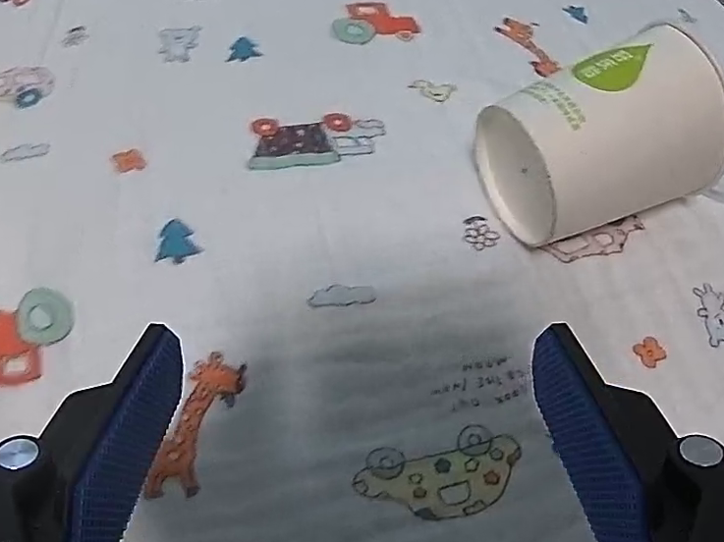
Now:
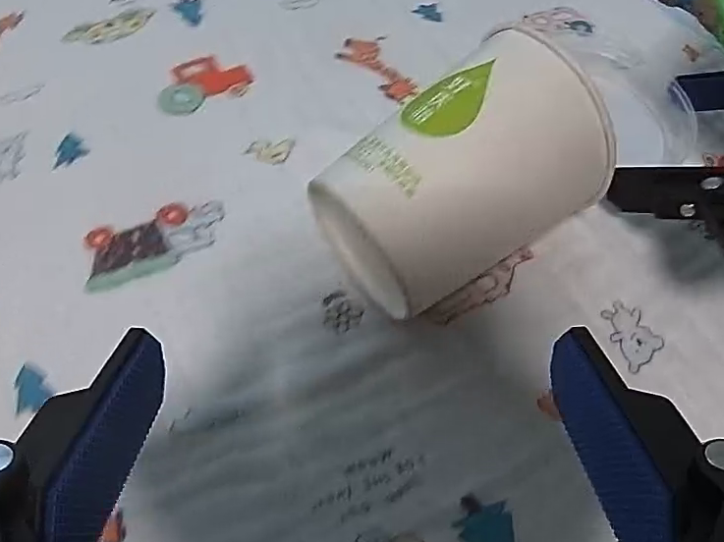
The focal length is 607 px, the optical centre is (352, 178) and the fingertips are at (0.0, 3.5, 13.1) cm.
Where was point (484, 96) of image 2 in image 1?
[641, 70]
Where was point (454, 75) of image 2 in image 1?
[617, 48]
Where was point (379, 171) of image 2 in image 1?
[552, 105]
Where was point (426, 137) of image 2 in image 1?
[592, 88]
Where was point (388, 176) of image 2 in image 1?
[560, 110]
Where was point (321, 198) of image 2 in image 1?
[489, 125]
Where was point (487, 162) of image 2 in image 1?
[635, 125]
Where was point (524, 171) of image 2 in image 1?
[658, 144]
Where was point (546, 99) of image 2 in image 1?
[687, 87]
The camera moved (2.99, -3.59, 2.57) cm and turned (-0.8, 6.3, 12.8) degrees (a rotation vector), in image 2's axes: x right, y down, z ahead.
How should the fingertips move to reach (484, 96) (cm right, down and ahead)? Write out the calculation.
Same point in image 1: (641, 70)
Lens distortion: too large to triangulate
Depth by eye ≈ 17.5 cm
Right of the camera = (x - centre x) × depth / focal length = (484 - 352) × 17.5 / 607 = 3.8 cm
Down from the camera = (y - centre y) × depth / focal length = (96 - 178) × 17.5 / 607 = -2.4 cm
From the fingertips = (right, down, depth) - fingertips = (3.8, -2.4, 17.5) - (0.0, 3.5, 13.1) = (3.8, -5.9, 4.4) cm
Between the fingers? no
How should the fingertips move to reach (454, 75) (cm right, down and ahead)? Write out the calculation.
Same point in image 1: (617, 48)
Lens distortion: too large to triangulate
Depth by eye ≈ 18.5 cm
Right of the camera = (x - centre x) × depth / focal length = (454 - 352) × 18.5 / 607 = 3.1 cm
Down from the camera = (y - centre y) × depth / focal length = (75 - 178) × 18.5 / 607 = -3.1 cm
From the fingertips = (right, down, depth) - fingertips = (3.1, -3.1, 18.5) - (0.0, 3.5, 13.1) = (3.1, -6.6, 5.4) cm
Between the fingers? no
